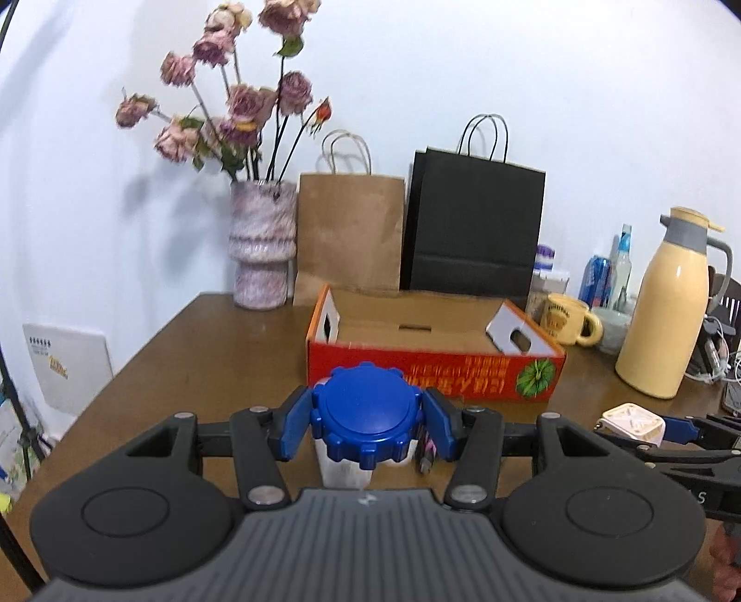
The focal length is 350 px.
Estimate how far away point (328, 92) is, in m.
0.605
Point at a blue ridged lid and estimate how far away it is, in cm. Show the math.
Location: (366, 415)
Edge pixels: (313, 402), (416, 428)
Apparent span = √((416 - 313)² + (428 - 402)²) = 106 px
Physical span ≈ 4.3 cm
Distance from the camera = focal length × physical span / apparent span = 350 × 4.3 / 106 = 14.2 cm
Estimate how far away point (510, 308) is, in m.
0.575
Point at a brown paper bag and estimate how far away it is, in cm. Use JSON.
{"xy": [351, 216], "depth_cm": 64.0}
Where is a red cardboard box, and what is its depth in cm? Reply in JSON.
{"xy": [428, 339], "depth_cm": 58.4}
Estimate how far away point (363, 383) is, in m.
0.145
